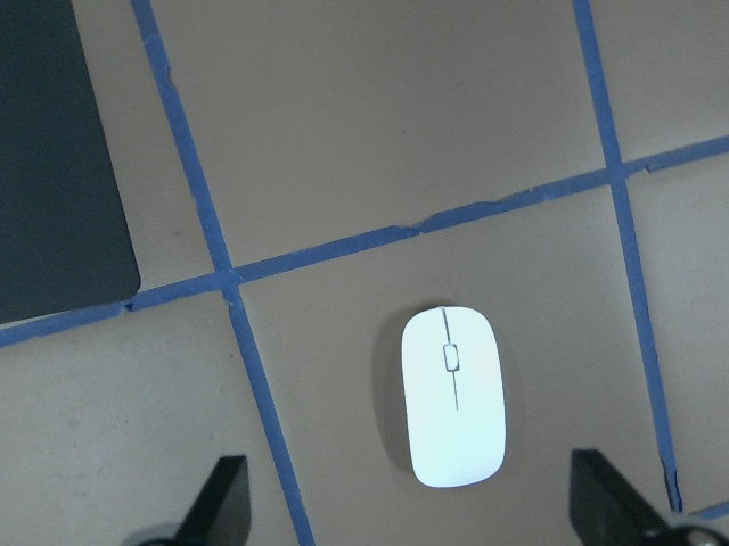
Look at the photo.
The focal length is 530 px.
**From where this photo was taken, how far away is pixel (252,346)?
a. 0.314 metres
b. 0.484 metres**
a. 0.314 metres

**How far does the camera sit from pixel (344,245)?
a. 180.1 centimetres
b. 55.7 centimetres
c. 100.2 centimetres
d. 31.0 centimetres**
d. 31.0 centimetres

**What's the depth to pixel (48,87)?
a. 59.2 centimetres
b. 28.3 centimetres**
b. 28.3 centimetres

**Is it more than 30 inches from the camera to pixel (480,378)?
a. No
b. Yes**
a. No

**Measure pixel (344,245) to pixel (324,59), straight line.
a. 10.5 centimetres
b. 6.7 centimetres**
a. 10.5 centimetres

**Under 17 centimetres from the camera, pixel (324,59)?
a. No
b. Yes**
a. No

